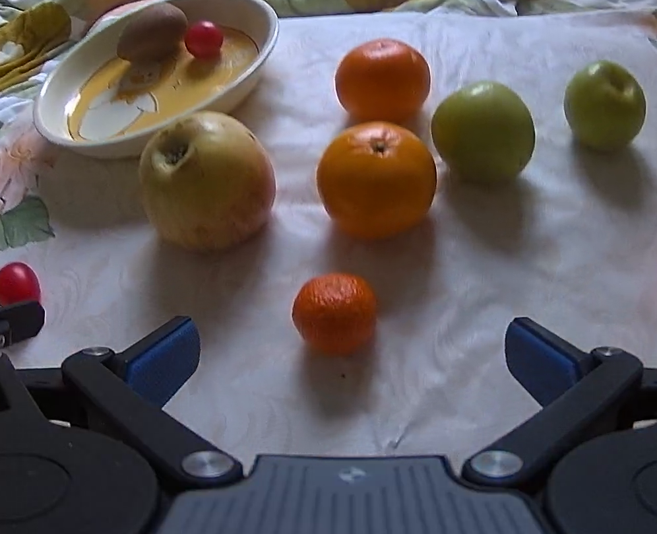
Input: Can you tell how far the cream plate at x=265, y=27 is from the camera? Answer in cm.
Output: 32.3 centimetres
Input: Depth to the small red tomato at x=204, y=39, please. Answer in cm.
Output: 32.6 centimetres
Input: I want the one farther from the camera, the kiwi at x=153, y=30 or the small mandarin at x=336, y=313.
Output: the kiwi
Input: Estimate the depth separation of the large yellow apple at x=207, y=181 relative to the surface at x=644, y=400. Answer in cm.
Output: 13.5 centimetres
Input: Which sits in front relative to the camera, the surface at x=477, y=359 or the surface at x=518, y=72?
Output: the surface at x=477, y=359
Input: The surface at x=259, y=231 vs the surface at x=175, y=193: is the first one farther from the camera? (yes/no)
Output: yes
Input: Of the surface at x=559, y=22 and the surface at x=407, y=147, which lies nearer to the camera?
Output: the surface at x=407, y=147
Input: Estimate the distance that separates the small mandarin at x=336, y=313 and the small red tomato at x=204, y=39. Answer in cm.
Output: 24.8 centimetres
